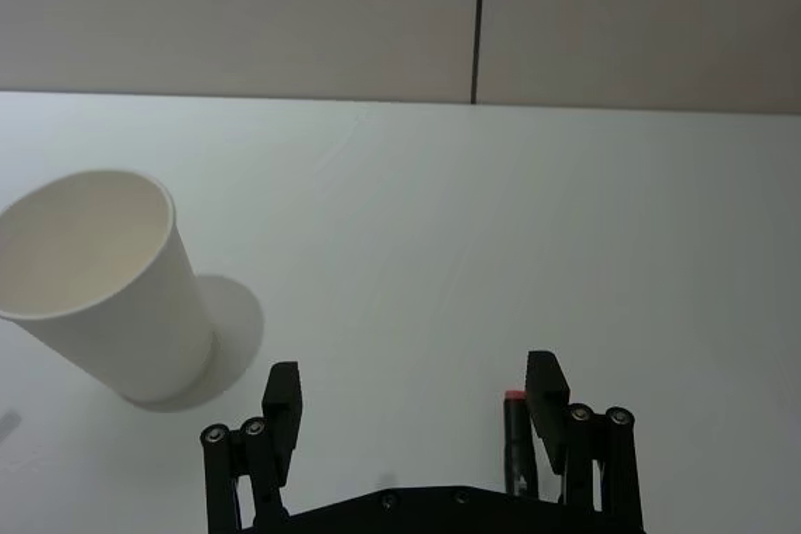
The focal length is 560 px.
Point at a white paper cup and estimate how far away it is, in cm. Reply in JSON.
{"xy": [92, 281], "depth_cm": 29.8}
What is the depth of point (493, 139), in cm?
45.7
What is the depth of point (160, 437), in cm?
30.8
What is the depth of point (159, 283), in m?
0.243
